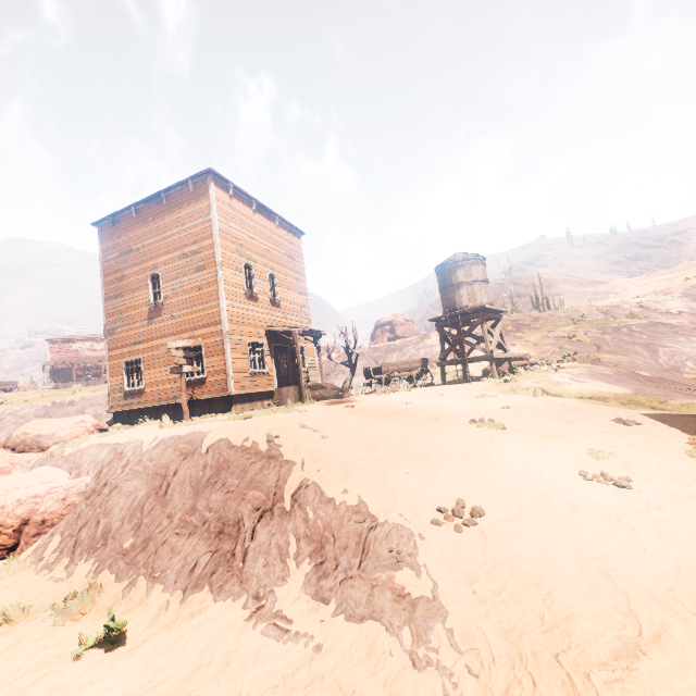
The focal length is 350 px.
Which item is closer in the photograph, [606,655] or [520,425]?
[606,655]

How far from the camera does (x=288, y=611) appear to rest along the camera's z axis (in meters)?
4.45

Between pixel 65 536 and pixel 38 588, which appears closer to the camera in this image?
pixel 38 588

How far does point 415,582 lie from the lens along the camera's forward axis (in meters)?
4.14

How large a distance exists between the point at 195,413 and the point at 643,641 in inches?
628

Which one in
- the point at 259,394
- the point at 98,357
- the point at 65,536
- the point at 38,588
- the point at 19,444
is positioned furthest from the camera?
the point at 98,357

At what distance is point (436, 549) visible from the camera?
4.45 meters

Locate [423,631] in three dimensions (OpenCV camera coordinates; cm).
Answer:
(79, 295, 363)

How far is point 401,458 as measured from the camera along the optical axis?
7.18 meters

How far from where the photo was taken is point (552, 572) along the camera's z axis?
3.93 meters

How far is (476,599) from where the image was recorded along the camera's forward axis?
3715 mm

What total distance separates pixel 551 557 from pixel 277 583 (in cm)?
358

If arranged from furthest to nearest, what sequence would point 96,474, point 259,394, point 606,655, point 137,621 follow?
point 259,394 → point 96,474 → point 137,621 → point 606,655

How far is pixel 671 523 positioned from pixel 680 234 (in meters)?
92.8

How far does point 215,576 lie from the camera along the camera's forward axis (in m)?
5.32

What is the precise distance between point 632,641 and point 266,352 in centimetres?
1623

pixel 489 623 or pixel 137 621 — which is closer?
pixel 489 623

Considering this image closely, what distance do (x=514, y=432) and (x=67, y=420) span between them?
52.9 ft

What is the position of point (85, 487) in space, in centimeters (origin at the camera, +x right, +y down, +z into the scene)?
(-667, 355, 884)

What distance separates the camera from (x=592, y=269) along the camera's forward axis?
2803 inches

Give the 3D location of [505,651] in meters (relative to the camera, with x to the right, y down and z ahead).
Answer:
(1.43, 2.77, 3.17)

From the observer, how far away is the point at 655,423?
9391 mm

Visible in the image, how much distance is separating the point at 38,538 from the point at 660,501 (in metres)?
12.5
